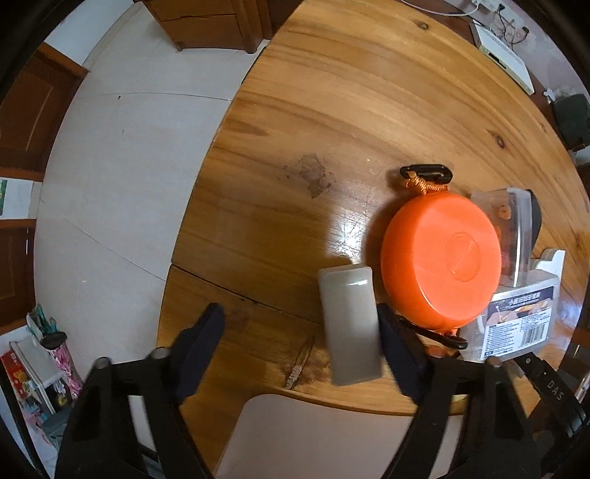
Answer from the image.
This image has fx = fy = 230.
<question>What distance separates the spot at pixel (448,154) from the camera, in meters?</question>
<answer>0.118 m</answer>
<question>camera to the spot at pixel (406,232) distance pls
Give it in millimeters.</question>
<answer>94 mm</answer>
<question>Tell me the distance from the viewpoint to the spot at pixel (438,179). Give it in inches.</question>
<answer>4.2 in</answer>
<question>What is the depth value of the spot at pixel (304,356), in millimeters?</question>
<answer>130 mm</answer>
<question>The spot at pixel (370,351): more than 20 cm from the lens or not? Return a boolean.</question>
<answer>false</answer>
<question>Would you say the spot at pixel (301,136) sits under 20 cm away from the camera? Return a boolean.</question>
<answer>true</answer>
